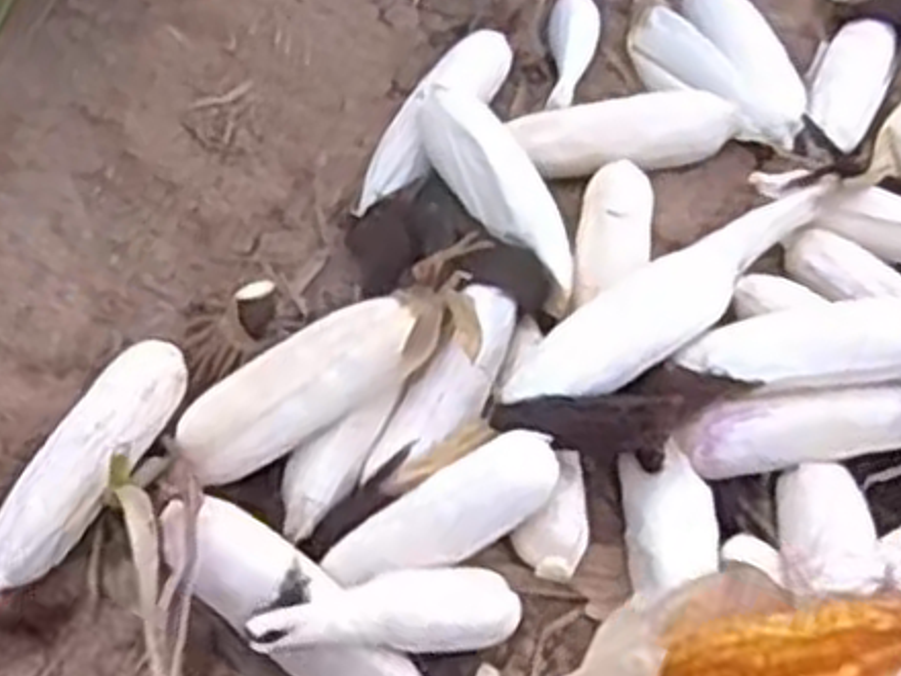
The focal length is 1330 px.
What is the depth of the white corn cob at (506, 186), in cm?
100.3
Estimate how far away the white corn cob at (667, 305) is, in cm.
95.6
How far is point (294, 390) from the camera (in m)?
0.876
